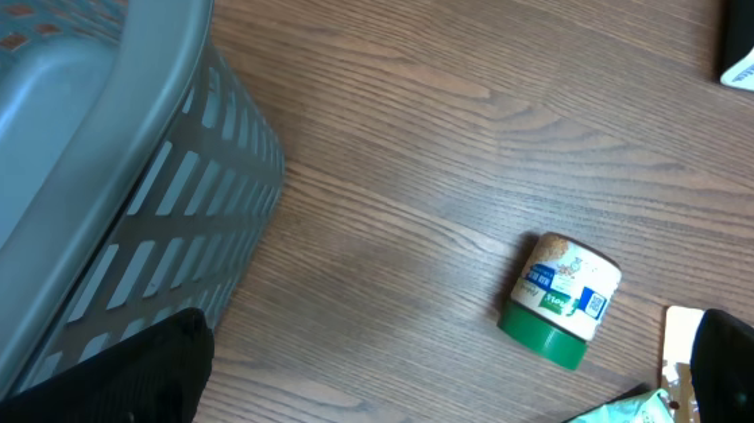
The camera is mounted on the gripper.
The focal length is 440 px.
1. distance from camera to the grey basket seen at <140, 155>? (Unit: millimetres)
Roughly 99 mm.
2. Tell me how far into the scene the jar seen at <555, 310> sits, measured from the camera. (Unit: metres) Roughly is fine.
Somewhere near 0.31 m.
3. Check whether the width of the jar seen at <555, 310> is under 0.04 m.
no
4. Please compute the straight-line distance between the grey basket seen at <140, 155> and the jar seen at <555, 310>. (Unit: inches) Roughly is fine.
Close to 11 in.
